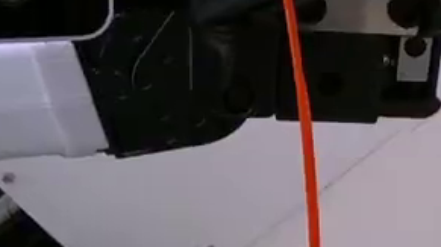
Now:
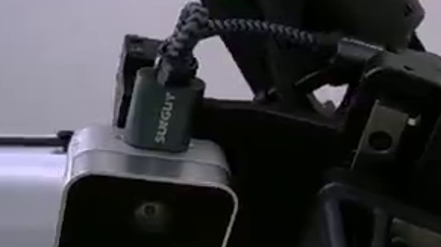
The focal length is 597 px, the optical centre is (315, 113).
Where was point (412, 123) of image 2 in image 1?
moved
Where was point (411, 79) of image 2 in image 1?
moved
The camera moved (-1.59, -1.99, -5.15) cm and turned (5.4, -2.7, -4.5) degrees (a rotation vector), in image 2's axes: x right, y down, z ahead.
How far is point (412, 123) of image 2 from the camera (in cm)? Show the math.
Match in image 1: it moved, so can't triangulate
Depth by eye ≈ 15.1 cm
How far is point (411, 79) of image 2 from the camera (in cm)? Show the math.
Match in image 1: it moved, so can't triangulate
Depth by eye ≈ 14.5 cm
